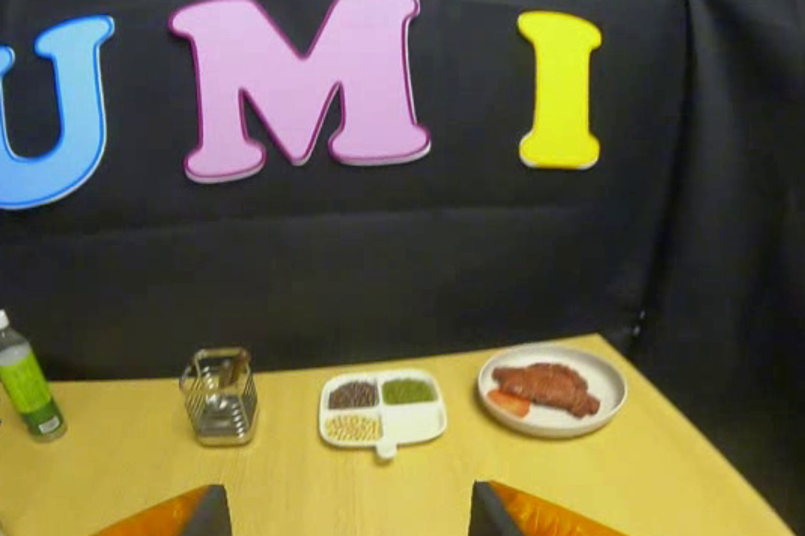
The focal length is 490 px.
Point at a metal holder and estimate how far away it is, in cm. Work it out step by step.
Location: (220, 398)
Edges: (184, 404), (256, 391)
Size in the image = sqrt((256 - 184)^2 + (404 - 391)^2) = 73 px
Actual size ≈ 9.2 cm
Depth = focal length * actual size / size in the image = 490 * 9.2 / 73 = 61.8 cm
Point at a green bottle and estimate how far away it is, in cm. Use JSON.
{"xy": [24, 380], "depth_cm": 55.5}
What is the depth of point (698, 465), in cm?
44.0
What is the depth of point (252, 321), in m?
0.777
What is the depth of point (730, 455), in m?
0.765
